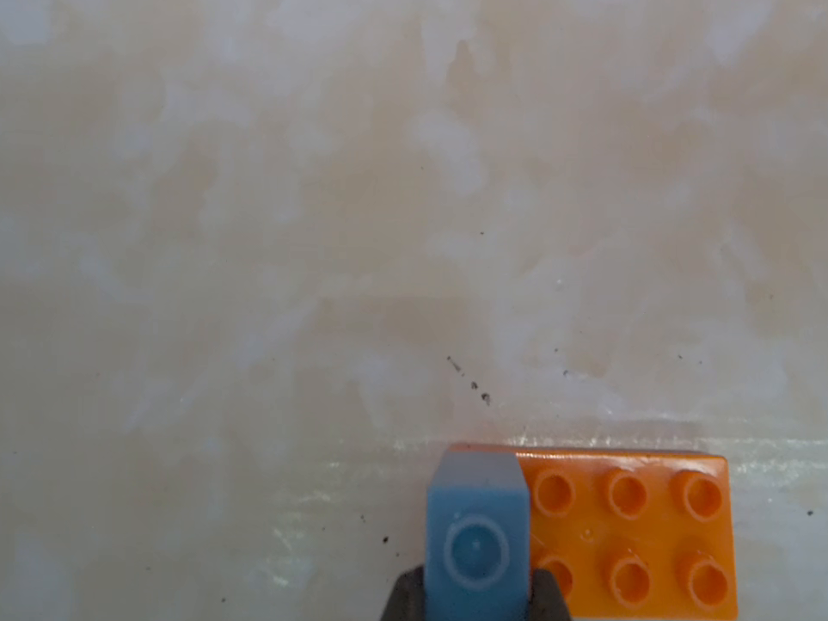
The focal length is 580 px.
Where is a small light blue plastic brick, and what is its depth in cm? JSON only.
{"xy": [480, 492], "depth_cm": 8.5}
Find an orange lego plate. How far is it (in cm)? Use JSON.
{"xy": [629, 513], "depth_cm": 11.6}
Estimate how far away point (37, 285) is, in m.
0.147
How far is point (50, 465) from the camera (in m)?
0.138
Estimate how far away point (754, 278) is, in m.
0.148
